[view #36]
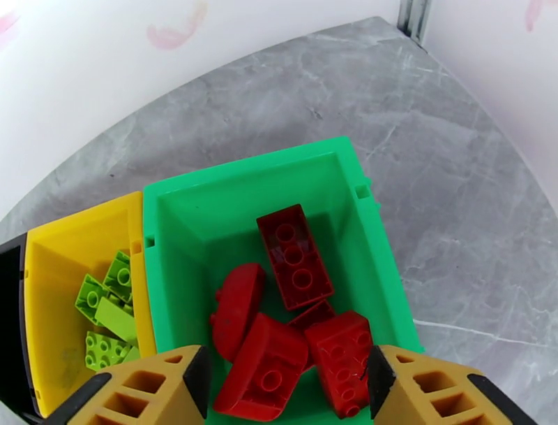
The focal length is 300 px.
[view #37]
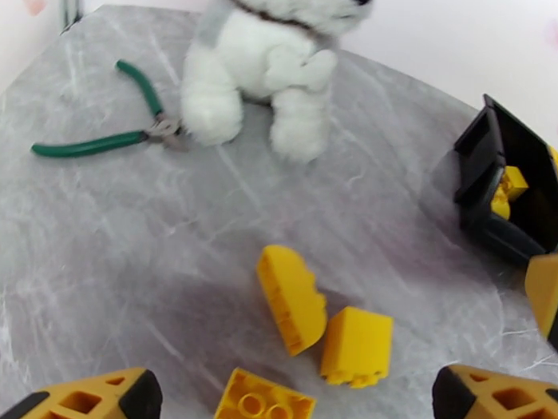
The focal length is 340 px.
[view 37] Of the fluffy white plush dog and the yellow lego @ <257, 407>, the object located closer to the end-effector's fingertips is the yellow lego.
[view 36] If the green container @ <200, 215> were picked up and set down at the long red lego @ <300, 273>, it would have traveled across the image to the right.
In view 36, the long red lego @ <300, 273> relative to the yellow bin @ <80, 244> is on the right.
